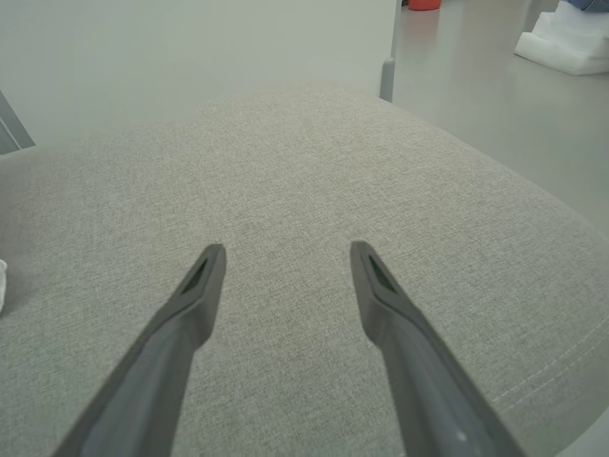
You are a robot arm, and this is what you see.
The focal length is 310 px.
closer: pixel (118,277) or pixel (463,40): Pixel (118,277).
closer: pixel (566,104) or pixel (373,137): Pixel (373,137).
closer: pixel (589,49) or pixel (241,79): Pixel (241,79).
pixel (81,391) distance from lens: 15.4 centimeters.
